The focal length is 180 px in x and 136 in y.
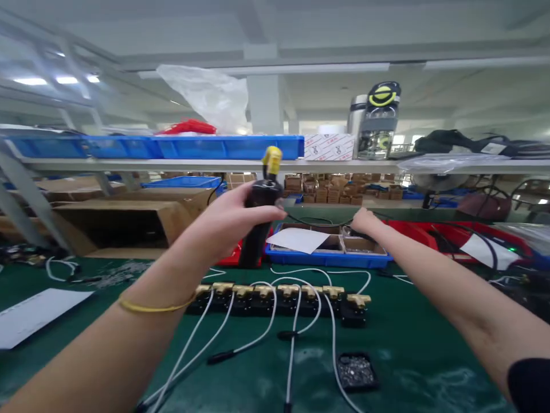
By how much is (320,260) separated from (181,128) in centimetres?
66.4

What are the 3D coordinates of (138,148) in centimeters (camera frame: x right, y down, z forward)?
(-38.3, -21.9, 56.5)

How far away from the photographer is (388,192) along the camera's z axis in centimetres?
371.4

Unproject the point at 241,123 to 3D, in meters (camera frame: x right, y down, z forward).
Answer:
(-0.100, -0.340, 0.578)

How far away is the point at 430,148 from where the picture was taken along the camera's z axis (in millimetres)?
580

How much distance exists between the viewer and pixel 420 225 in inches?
25.81

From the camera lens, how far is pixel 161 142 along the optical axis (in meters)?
0.535

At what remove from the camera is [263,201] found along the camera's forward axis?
0.708ft

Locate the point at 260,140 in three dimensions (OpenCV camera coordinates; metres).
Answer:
(-0.034, -0.222, 0.467)

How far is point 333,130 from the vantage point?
585 mm

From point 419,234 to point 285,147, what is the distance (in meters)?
0.651

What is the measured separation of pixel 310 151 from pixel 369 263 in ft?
1.689

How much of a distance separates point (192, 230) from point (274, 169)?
0.401ft

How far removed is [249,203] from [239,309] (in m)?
0.411

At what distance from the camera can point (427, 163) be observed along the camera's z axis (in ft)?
1.335

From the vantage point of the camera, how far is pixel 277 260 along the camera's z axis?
0.631 m

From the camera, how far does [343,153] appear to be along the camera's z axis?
0.433 m
